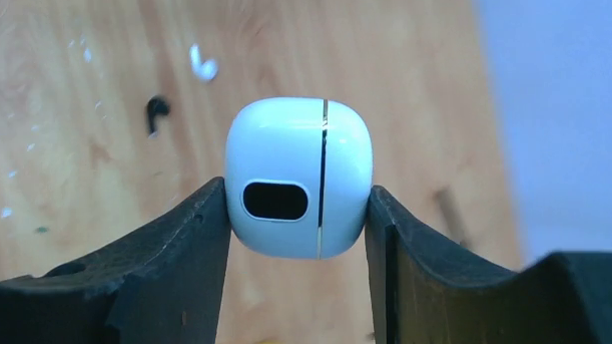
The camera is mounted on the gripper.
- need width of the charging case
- My estimate is 4.3 centimetres.
